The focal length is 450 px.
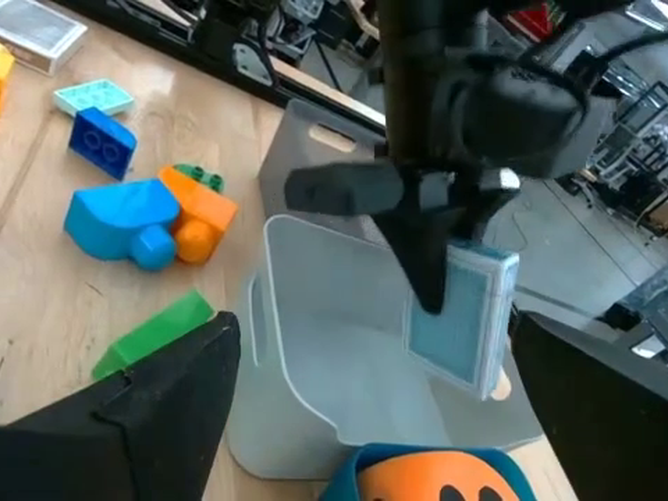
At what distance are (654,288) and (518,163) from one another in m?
3.322

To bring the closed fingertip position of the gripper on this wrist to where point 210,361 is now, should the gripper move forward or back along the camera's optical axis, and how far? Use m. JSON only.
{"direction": "back", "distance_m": 0.024}

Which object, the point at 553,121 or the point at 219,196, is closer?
the point at 553,121

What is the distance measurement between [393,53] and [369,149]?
25.7 centimetres

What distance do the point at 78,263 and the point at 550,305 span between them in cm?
298.7

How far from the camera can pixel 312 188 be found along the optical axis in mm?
205

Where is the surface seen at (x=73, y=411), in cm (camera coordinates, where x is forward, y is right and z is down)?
(6.0, -3.5, 2.2)

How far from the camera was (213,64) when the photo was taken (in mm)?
560

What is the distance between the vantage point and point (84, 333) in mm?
247

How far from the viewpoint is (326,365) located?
322 mm

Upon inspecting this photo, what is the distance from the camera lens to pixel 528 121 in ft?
0.650

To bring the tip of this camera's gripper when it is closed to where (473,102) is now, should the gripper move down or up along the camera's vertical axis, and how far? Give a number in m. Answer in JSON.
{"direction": "up", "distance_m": 0.089}

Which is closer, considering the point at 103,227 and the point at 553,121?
the point at 553,121

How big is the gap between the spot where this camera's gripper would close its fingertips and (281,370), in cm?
10.2

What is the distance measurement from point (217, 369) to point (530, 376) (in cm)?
6.6

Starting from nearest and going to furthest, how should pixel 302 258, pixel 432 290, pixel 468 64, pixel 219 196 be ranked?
1. pixel 468 64
2. pixel 432 290
3. pixel 302 258
4. pixel 219 196

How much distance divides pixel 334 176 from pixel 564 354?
0.129 meters

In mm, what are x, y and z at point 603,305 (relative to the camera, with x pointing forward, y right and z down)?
(3293, 1977, 404)

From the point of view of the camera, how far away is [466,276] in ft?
0.832

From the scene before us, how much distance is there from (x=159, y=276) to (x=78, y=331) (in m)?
0.068

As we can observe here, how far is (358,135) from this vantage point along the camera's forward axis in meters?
0.484

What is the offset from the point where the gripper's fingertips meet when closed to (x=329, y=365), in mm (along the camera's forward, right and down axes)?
(214, -14, 63)

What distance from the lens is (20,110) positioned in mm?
341

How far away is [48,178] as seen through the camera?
12.20 inches

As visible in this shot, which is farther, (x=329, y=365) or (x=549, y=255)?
(x=549, y=255)

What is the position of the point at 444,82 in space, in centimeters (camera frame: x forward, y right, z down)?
(21.7, 5.3, -8.1)

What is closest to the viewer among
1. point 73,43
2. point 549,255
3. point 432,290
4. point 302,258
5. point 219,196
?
point 432,290
